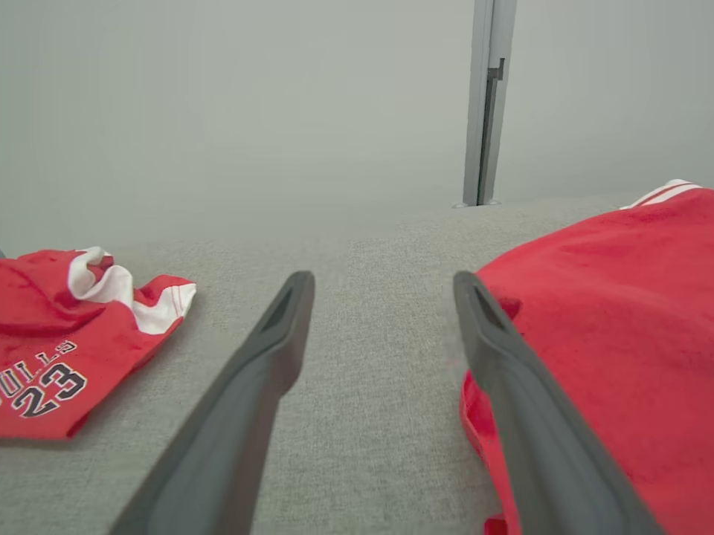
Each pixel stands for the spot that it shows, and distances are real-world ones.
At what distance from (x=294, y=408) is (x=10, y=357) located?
20.5 centimetres

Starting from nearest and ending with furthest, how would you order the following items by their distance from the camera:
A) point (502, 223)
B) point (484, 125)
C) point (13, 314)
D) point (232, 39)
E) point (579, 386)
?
point (579, 386) → point (13, 314) → point (502, 223) → point (232, 39) → point (484, 125)

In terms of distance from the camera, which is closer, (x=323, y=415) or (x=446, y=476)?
(x=446, y=476)

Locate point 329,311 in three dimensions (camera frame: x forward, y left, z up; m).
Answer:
(0.275, 0.020, -0.033)

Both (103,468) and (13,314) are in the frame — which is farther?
(13,314)

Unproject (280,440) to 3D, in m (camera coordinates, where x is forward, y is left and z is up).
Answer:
(0.196, 0.040, -0.091)

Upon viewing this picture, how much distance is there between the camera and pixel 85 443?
20.9cm

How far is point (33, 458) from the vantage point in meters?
0.205

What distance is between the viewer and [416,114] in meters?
0.629

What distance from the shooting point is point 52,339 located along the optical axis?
275 millimetres

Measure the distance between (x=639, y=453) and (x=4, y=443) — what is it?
333 millimetres

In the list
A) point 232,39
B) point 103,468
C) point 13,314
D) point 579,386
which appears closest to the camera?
point 579,386

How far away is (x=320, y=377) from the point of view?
0.736 ft

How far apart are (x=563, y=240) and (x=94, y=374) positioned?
0.344 metres

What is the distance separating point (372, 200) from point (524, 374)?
667mm

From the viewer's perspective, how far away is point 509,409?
0.069 meters

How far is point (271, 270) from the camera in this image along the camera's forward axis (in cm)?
33.7

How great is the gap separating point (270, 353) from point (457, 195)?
692 mm

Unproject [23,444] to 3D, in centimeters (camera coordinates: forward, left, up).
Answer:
(21.4, 18.7, -10.0)

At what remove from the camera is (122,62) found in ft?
1.948

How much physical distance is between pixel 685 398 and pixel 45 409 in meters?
0.348

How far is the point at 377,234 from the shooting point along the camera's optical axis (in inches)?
14.90

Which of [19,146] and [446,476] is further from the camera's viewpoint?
[19,146]
